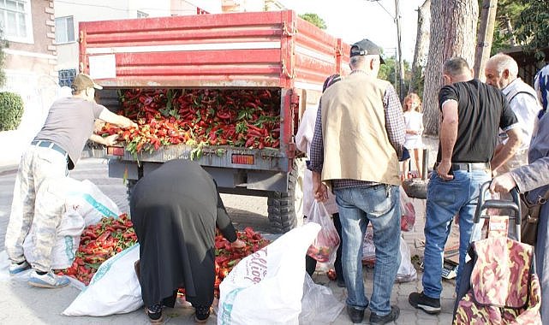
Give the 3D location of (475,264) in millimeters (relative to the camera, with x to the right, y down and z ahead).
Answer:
(1075, 547, 2488)

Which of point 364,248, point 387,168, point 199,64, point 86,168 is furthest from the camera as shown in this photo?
point 86,168

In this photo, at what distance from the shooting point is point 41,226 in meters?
4.32

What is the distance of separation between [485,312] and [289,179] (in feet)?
10.2

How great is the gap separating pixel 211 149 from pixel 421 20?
1615 centimetres

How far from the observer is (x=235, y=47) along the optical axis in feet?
17.3

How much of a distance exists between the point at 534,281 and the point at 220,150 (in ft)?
11.9

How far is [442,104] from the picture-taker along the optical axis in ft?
11.1

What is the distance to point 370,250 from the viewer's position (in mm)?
4473

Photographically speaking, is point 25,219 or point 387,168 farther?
point 25,219

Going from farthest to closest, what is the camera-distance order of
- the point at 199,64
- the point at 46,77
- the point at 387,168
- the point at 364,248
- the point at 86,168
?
the point at 46,77, the point at 86,168, the point at 199,64, the point at 364,248, the point at 387,168

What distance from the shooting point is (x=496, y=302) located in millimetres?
2416

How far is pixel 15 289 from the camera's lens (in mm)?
4309

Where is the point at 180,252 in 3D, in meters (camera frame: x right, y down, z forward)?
(-0.70, 0.67, 3.47)

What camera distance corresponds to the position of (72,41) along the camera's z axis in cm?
2847

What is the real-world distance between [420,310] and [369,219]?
1.00 meters

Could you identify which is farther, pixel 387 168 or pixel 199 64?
pixel 199 64

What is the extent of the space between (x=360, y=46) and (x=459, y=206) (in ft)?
4.65

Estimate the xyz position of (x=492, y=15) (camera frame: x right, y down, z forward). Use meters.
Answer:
(2.94, -1.98, 6.28)

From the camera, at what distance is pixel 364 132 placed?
10.5ft

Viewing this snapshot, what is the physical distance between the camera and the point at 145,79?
5828 millimetres

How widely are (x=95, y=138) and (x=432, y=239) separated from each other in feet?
12.8

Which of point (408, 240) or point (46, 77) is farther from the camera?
point (46, 77)
